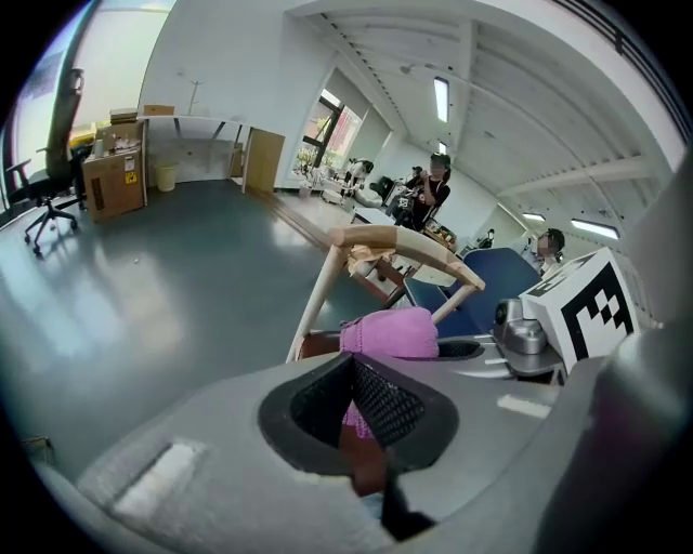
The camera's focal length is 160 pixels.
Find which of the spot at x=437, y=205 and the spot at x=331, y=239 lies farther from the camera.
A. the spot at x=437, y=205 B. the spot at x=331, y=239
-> A
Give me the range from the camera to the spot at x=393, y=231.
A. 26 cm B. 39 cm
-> A
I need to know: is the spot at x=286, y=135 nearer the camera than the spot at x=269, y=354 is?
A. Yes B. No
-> B
